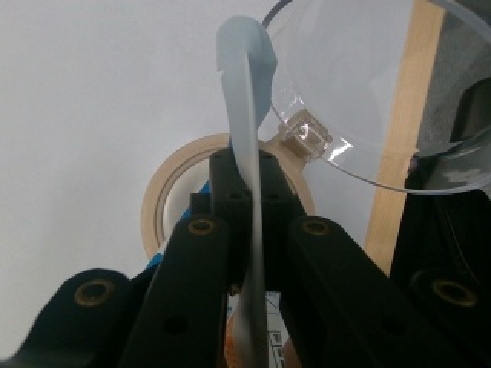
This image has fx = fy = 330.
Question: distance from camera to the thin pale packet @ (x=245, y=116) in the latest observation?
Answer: Around 9.5 cm.

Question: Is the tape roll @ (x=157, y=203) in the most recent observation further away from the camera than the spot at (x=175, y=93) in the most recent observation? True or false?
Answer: False.

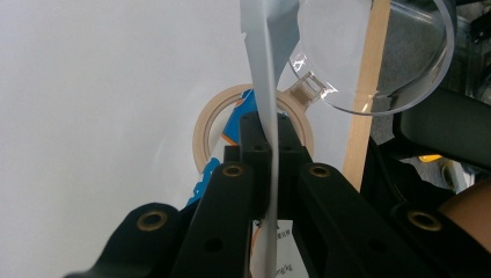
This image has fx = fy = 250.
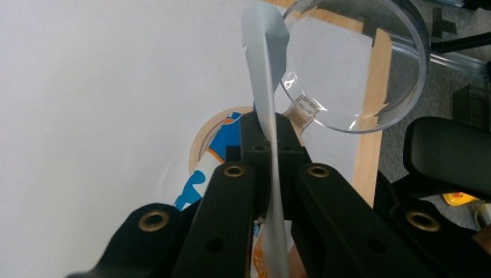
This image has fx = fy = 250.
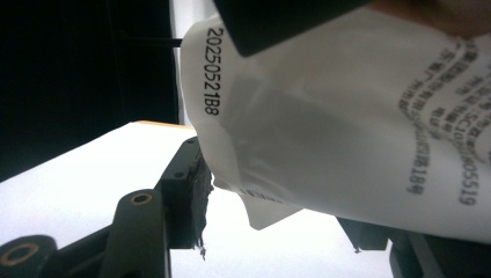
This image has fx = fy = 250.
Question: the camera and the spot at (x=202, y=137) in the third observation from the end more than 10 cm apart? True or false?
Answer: True.

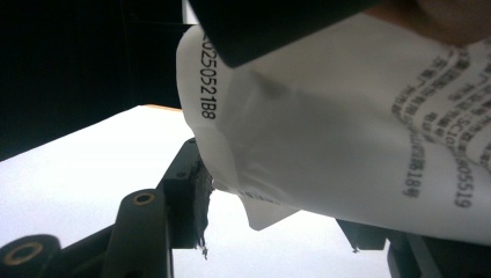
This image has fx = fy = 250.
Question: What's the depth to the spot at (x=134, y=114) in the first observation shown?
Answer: 23.6 cm from the camera.

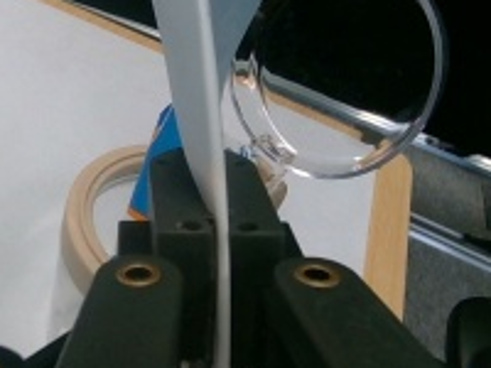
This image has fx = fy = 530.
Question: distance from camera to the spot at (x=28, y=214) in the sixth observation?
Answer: Close to 28.3 cm.

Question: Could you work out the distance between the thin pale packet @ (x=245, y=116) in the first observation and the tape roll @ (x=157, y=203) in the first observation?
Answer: Around 7.0 cm.

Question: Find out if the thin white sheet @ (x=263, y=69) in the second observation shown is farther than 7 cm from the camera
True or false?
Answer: True.

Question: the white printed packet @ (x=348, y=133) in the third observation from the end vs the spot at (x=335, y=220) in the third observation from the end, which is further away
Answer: My answer is the spot at (x=335, y=220) in the third observation from the end.

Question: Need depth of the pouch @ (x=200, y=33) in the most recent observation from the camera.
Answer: Estimated at 9.8 cm.

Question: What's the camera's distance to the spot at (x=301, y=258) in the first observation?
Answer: Approximately 7.1 cm.

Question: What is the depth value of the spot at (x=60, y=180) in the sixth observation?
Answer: That's 30.8 cm.

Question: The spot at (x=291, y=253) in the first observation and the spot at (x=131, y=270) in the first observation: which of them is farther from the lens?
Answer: It's the spot at (x=131, y=270) in the first observation.

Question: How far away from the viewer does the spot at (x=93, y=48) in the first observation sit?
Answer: 23.2 cm or so.

